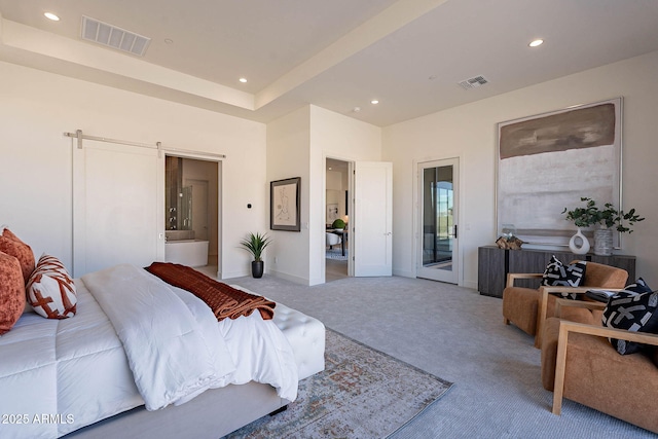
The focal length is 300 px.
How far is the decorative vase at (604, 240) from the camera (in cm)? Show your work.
Edge pixels: (603, 228), (603, 255)
Real span ≈ 32.2 cm
Span in pixels = 255 − 228 = 27 px
Depth = focal length × real span ÷ span in pixels = 300 × 32.2 ÷ 27 = 357.8 cm
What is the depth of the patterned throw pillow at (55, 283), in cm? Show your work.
Edge pixels: (50, 255), (50, 319)
Real span ≈ 32.8 cm
Span in pixels = 319 − 255 = 64 px
Depth = focal length × real span ÷ span in pixels = 300 × 32.8 ÷ 64 = 153.8 cm
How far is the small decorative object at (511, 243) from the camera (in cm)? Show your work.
Edge pixels: (495, 242), (523, 242)
Real span ≈ 39.1 cm
Span in pixels = 523 − 495 = 28 px
Depth = focal length × real span ÷ span in pixels = 300 × 39.1 ÷ 28 = 418.9 cm
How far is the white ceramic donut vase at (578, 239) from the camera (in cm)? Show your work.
Edge pixels: (579, 227), (579, 254)
Real span ≈ 33.6 cm
Span in pixels = 254 − 227 = 27 px
Depth = focal length × real span ÷ span in pixels = 300 × 33.6 ÷ 27 = 373.3 cm
